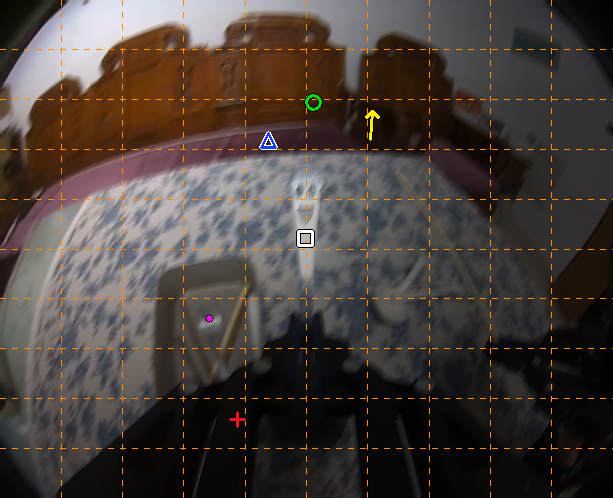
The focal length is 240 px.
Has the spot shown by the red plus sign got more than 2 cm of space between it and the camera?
yes

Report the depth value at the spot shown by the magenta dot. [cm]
27.5 cm

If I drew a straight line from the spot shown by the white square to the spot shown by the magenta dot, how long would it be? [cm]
21.2 cm

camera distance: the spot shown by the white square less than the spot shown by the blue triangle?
yes

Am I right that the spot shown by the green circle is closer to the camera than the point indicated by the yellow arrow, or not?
no

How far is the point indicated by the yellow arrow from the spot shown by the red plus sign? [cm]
101.9 cm

